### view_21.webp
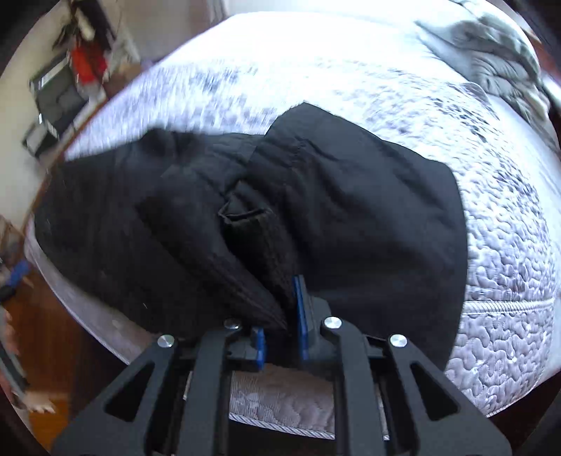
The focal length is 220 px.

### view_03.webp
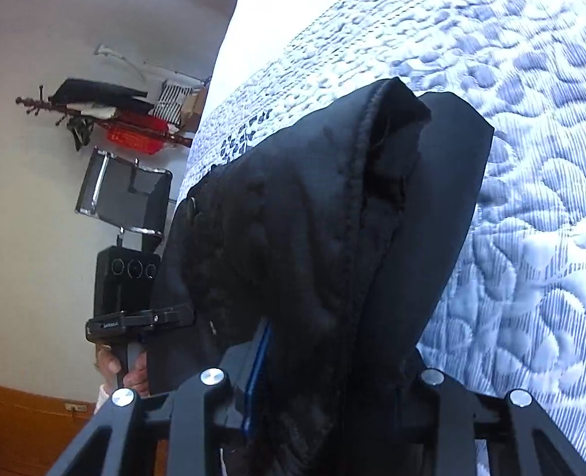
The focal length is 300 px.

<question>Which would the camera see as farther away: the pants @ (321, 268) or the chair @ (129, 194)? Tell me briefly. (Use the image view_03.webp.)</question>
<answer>The chair, I'd say.</answer>
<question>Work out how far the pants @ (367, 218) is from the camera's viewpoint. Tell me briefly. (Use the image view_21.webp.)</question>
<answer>Somewhere near 13.8 centimeters.</answer>
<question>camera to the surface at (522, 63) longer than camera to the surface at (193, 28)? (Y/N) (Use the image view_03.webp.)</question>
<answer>N</answer>
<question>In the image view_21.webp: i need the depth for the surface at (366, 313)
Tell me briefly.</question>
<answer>12.2 centimeters or so.</answer>
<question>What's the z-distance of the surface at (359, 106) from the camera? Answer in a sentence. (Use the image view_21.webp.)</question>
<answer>Its depth is about 32.3 centimeters.</answer>
